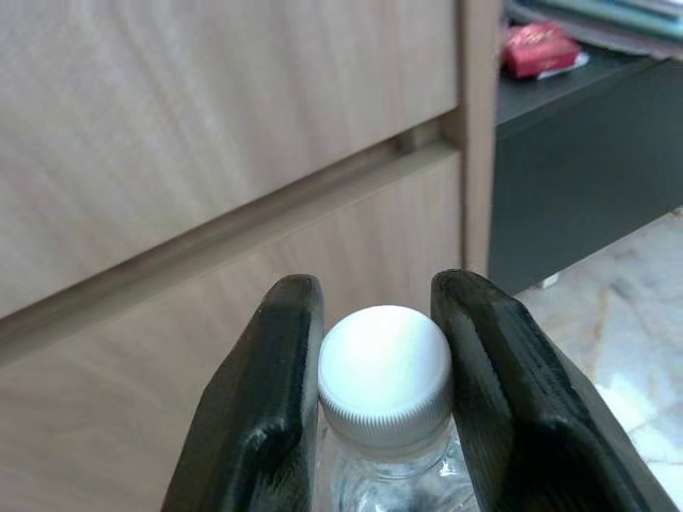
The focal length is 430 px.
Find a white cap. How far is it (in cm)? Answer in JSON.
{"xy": [385, 381], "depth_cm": 8.0}
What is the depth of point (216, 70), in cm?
12.7
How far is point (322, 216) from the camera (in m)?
0.178
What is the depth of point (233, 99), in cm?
13.4
